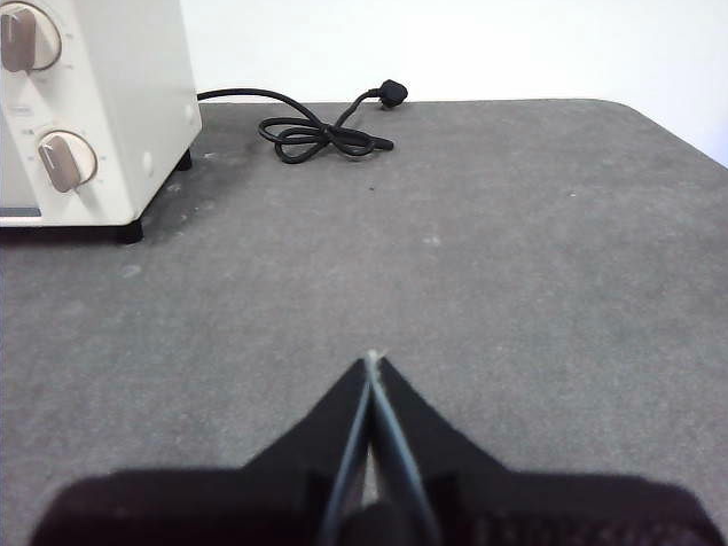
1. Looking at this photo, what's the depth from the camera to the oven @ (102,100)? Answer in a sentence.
The camera is 13.0 inches from the oven @ (102,100).
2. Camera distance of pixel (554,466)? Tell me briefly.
9.6 inches or so.
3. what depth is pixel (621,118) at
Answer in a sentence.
Its depth is about 26.6 inches.
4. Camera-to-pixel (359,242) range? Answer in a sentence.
Pixel (359,242) sits about 16.4 inches away.
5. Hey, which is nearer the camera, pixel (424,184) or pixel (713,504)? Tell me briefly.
Pixel (713,504), by the look of it.
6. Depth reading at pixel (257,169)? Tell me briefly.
About 21.3 inches.
